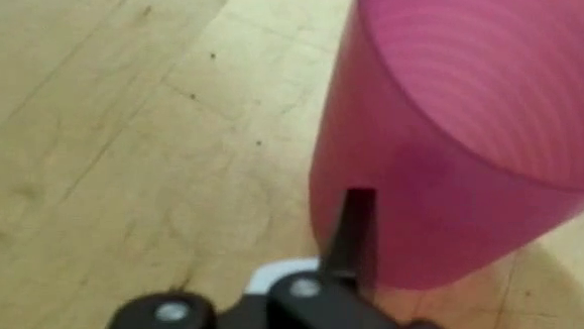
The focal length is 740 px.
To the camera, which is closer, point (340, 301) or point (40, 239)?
point (340, 301)

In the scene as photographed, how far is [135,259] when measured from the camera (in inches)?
7.70

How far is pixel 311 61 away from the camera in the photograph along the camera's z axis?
9.40 inches

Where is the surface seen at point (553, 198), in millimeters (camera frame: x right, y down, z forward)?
(48, 6, 132)

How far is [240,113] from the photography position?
0.223 meters

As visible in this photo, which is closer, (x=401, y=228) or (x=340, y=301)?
(x=340, y=301)

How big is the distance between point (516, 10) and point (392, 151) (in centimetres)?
5.6

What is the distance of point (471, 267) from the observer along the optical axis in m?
0.186

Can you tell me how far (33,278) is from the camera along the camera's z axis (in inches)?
7.42

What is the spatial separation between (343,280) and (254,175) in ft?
0.308

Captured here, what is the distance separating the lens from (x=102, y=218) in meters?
0.199

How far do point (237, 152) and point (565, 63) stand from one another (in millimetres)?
95

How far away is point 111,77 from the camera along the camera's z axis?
0.720 ft

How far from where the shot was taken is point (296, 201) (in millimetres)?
213

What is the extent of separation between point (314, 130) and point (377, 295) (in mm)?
54

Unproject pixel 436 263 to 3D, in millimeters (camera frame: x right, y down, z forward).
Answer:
(35, 24, 179)

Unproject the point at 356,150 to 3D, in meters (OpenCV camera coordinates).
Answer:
(0.014, -0.003, 0.156)

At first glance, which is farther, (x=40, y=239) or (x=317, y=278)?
(x=40, y=239)

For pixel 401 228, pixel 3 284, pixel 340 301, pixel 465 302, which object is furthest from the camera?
pixel 465 302

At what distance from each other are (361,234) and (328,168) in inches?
1.79

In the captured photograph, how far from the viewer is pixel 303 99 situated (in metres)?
0.231

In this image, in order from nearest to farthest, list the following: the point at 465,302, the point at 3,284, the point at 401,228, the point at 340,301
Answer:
1. the point at 340,301
2. the point at 401,228
3. the point at 3,284
4. the point at 465,302

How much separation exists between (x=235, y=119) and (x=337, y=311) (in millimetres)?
119
